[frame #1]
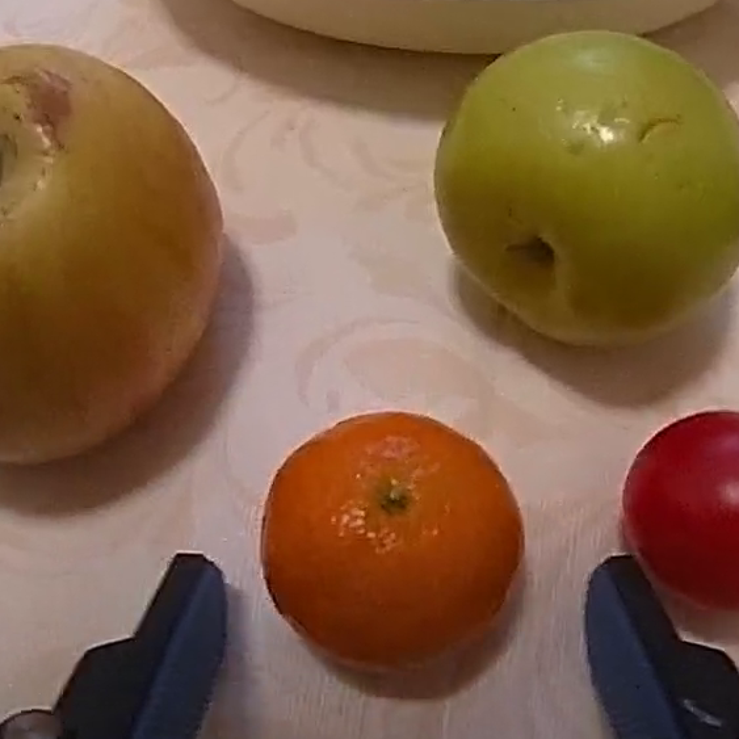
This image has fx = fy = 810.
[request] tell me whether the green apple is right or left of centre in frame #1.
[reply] Right
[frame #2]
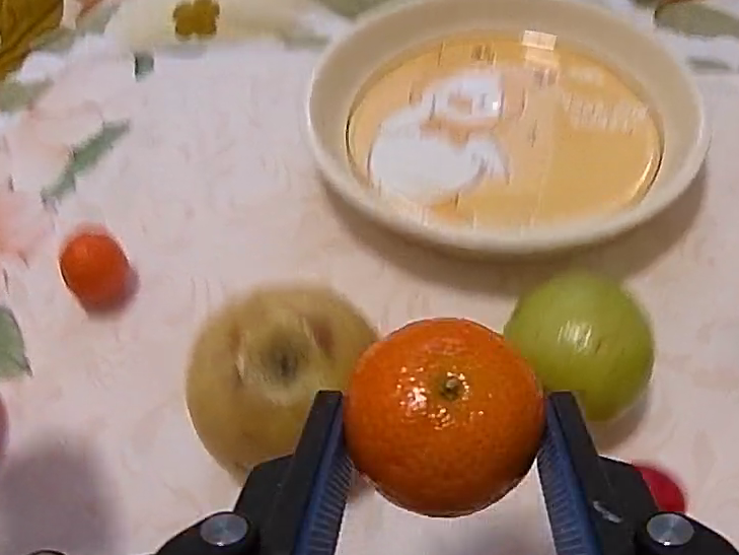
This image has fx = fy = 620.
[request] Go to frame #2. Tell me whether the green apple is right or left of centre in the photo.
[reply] Right
